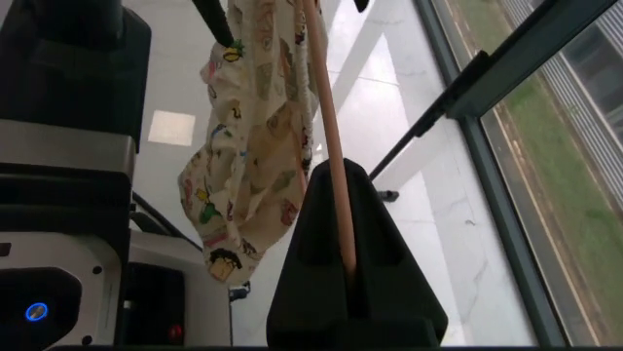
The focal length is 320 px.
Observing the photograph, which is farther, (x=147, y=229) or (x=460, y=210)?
(x=460, y=210)

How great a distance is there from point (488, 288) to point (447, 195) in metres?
0.439

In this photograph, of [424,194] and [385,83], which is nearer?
[424,194]

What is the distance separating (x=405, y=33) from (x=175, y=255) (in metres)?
2.083

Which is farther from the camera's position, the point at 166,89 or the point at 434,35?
the point at 434,35

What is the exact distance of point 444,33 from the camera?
6.521ft

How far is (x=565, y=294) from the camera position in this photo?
121.8cm

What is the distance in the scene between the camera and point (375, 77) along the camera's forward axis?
70.86 inches

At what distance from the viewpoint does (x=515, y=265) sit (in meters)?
1.382

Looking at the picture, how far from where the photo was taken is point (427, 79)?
193.7 cm

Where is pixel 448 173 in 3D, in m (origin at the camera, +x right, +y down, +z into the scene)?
(0.701, -0.021, 1.600)

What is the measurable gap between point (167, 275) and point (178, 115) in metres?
0.864

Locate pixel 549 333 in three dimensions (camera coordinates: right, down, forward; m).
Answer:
(0.948, 0.621, 1.236)

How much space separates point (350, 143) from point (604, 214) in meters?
0.992

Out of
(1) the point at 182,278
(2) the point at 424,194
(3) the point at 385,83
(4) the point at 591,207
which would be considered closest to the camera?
(1) the point at 182,278

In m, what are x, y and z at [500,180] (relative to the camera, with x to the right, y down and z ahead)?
(0.936, 0.018, 1.540)

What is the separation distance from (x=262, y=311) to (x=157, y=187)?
57.0 centimetres

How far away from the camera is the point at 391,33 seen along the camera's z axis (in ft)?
6.792

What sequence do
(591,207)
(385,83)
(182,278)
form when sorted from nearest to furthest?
(182,278)
(591,207)
(385,83)

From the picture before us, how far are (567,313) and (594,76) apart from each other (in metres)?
0.915

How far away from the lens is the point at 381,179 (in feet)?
4.781

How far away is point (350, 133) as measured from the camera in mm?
1542

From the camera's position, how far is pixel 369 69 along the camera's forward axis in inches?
71.62
